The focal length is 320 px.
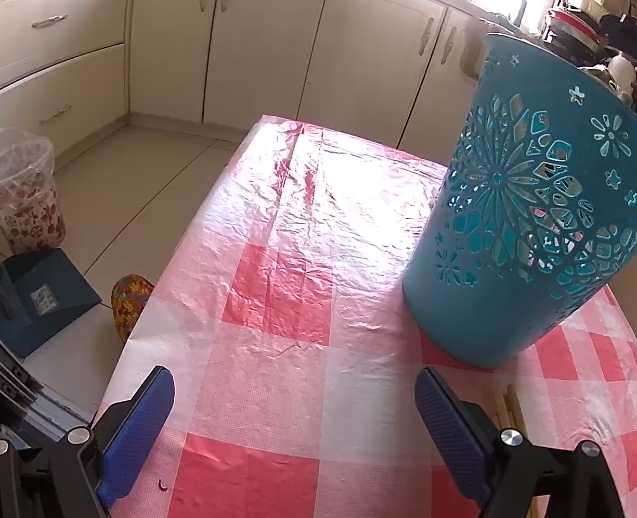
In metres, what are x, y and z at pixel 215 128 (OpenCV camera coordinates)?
(-0.395, -0.517, 1.139)

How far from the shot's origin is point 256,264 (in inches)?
6.95

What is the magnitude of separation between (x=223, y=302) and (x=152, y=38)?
1.263 metres

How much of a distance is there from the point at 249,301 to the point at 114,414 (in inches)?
3.68

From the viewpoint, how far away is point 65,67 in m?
0.649

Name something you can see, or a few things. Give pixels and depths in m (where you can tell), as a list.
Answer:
- teal cut-out basket [538, 213]: 0.104 m
- blue dustpan [41, 302]: 0.507 m
- red-checked tablecloth [296, 265]: 0.185 m
- lined bin [23, 192]

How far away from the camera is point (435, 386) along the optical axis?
0.316 ft

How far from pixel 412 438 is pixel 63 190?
3.727 feet

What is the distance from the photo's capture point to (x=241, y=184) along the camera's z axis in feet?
0.727

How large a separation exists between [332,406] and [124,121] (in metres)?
1.448

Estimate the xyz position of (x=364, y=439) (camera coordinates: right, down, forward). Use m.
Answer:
(0.021, 0.078, 0.123)

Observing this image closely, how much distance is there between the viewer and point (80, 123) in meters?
0.848

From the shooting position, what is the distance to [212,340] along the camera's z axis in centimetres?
13.6

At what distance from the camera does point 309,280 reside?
180 mm

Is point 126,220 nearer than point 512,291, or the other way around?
point 512,291

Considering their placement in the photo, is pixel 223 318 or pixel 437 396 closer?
pixel 437 396

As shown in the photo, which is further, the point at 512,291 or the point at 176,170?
the point at 176,170

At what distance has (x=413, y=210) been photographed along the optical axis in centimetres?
27.2
